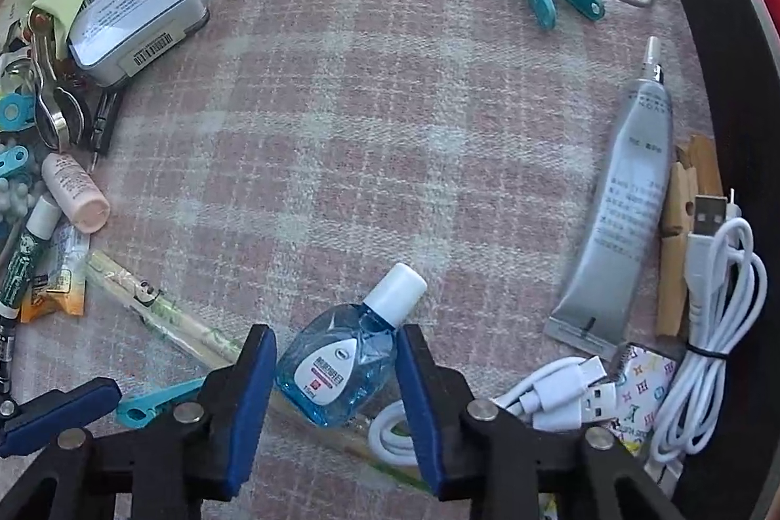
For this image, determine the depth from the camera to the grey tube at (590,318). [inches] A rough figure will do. 4
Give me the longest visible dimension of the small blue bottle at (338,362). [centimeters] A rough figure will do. 5
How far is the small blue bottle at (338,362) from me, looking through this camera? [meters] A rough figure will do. 0.11
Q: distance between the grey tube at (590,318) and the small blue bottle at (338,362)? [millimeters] 81
